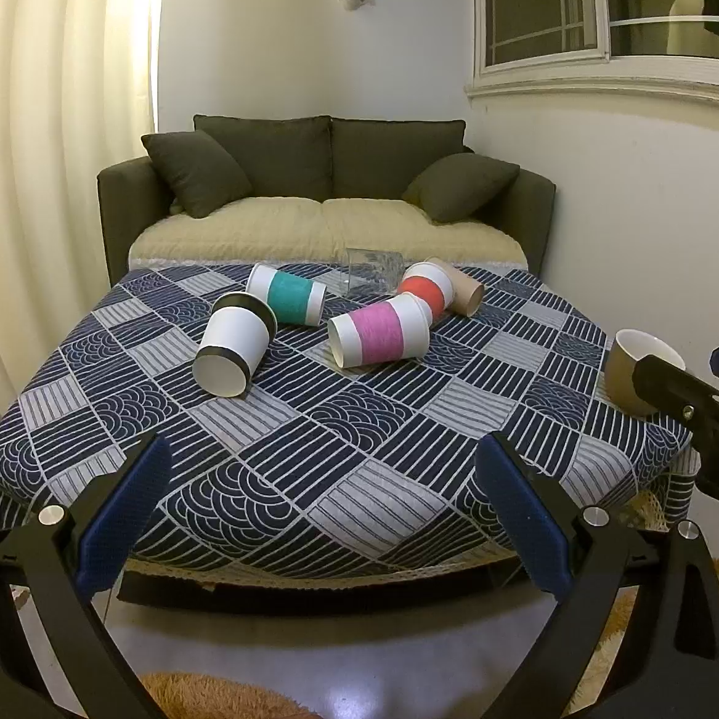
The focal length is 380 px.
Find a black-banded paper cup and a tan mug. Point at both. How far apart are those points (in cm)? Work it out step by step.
Black-banded paper cup: pixel (239, 331), depth ≈ 35.8 cm
Tan mug: pixel (633, 344), depth ≈ 34.3 cm
Offset in the image plane ≈ 45.0 cm
Depth offset = 35.8 - 34.3 = 1.5 cm
Distance = √(offset in the image plane² + depth offset²) = √(45.0² + 1.5²) = 45.0 cm
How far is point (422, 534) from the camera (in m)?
0.26
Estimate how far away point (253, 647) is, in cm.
43.1
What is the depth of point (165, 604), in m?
0.47
